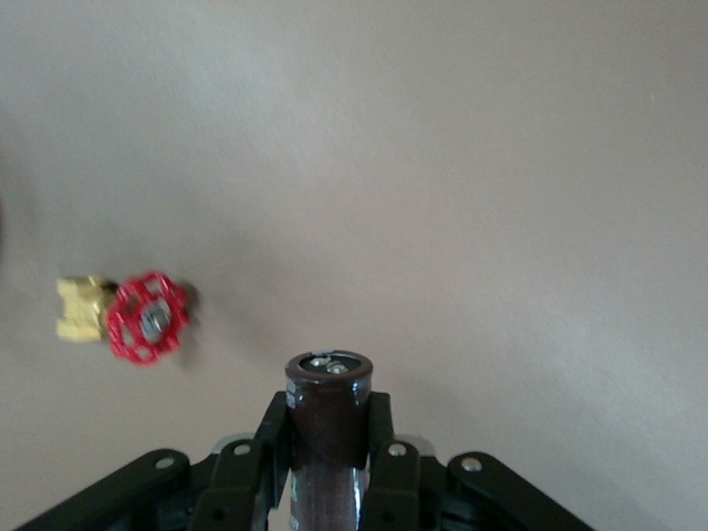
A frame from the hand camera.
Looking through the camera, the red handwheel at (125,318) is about 21.9 centimeters away.
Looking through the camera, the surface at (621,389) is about 25.2 centimeters away.
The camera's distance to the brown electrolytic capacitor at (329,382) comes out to 13.7 centimeters.
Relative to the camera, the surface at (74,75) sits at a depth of 25.5 centimeters.
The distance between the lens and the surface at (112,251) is 26.3 centimeters.
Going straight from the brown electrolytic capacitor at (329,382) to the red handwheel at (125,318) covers 13.8 centimeters.
